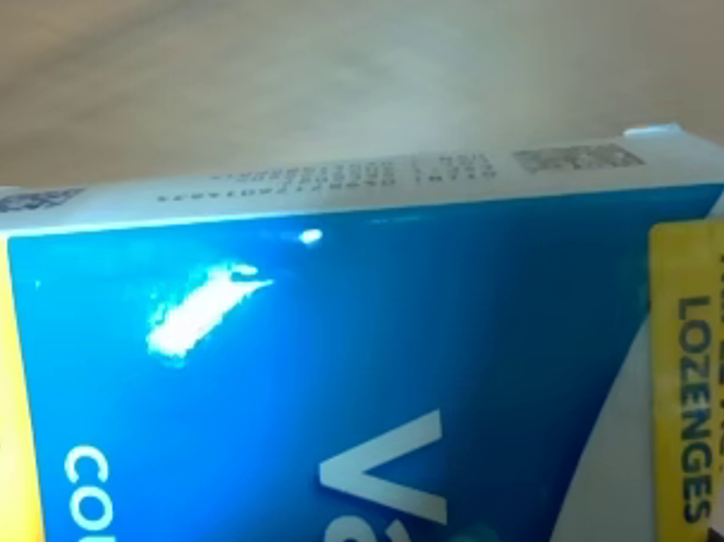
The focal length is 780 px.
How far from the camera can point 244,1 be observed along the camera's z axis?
0.996ft

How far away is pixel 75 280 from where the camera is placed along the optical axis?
0.211 ft

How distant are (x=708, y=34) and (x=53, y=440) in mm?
288

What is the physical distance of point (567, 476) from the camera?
0.068 metres

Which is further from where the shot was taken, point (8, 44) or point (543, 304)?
point (8, 44)

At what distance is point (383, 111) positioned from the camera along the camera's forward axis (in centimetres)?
30.2

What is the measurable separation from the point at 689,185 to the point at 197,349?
4.2 cm

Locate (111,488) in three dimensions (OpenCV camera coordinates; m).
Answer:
(-0.023, 0.020, 0.069)

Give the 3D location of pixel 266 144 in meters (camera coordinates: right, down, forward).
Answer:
(-0.038, -0.051, 0.307)

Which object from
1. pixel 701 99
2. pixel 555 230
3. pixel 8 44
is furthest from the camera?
pixel 8 44

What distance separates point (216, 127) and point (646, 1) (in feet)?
0.562

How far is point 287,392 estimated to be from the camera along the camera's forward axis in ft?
0.217

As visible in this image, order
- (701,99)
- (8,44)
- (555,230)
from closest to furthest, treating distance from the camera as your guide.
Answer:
(555,230) → (701,99) → (8,44)

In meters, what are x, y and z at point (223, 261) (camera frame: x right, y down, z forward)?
(-0.012, -0.001, 0.064)

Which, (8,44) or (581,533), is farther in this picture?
(8,44)

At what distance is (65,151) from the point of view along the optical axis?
31.5cm

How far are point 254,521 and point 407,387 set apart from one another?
0.062 ft

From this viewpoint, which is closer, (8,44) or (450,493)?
(450,493)

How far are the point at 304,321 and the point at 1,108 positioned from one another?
0.984 ft

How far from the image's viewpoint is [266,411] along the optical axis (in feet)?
0.219

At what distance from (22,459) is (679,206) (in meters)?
0.060

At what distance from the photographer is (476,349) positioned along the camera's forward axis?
0.212 feet

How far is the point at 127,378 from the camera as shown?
66 millimetres
